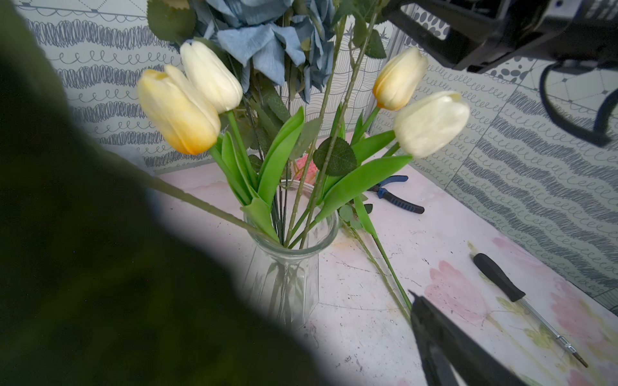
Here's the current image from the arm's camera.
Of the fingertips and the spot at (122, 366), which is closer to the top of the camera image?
The fingertips are nearer the top of the camera image than the spot at (122, 366).
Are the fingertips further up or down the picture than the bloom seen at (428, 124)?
In the picture, the fingertips appear further down.
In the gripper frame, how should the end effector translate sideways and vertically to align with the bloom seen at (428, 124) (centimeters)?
It's 7.8 cm to the right and 6.0 cm up in the gripper's frame.
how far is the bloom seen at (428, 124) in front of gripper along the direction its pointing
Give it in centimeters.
7.6 cm more.
